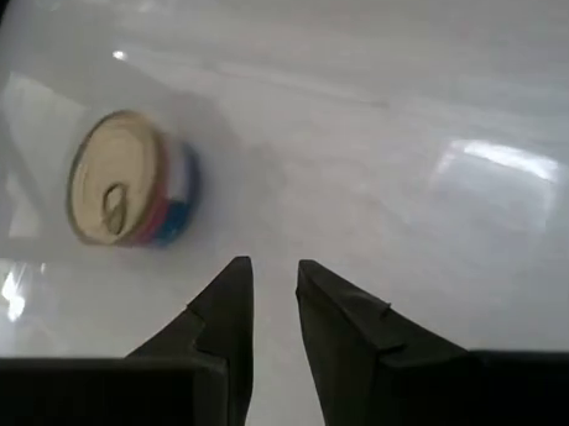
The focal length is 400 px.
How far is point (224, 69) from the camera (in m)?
0.27
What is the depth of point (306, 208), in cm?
21.1
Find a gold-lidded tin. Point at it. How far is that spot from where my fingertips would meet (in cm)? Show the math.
Where the fingertips would meet: at (274, 272), depth ≈ 10.9 cm
Gold-lidded tin: at (116, 161), depth ≈ 24.8 cm
Forward = object depth − fingertip depth = 24.8 − 10.9 = 13.9 cm
Right of the fingertips ≈ -8.5 cm
Down from the fingertips ≈ -4.6 cm
Total distance = √(forward² + right² + down²) = √(13.9² + (-8.5)² + (-4.6)²) = 16.9 cm
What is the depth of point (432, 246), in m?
0.17
